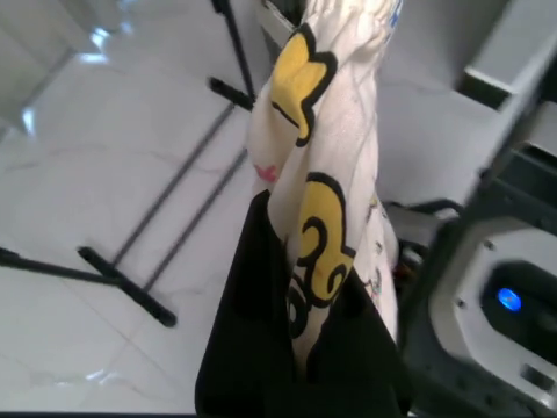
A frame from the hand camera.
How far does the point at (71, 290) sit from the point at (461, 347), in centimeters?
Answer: 117.3 centimeters.
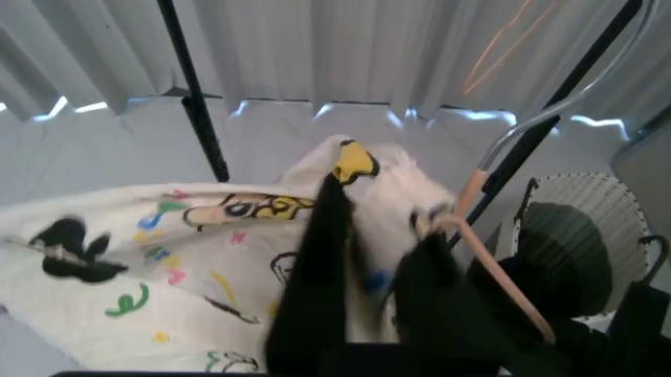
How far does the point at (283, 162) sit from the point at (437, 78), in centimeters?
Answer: 77.2 centimeters.
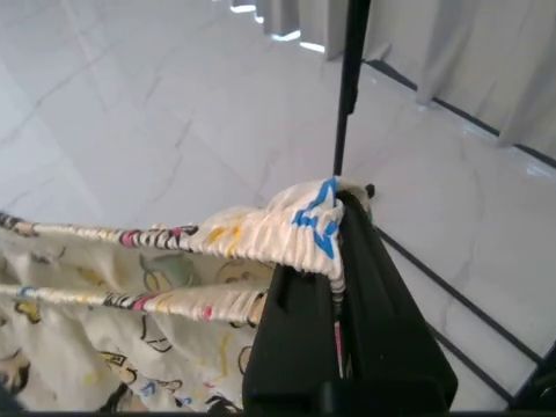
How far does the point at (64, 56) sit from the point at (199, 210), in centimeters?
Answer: 128.9 centimeters.
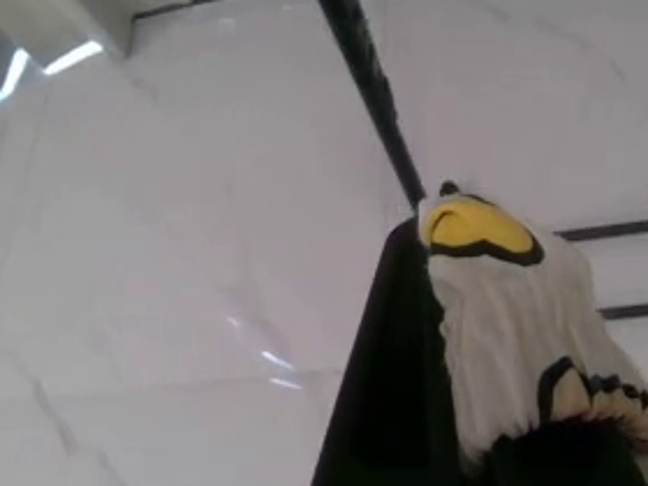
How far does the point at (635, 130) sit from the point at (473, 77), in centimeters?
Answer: 32.1 centimeters.
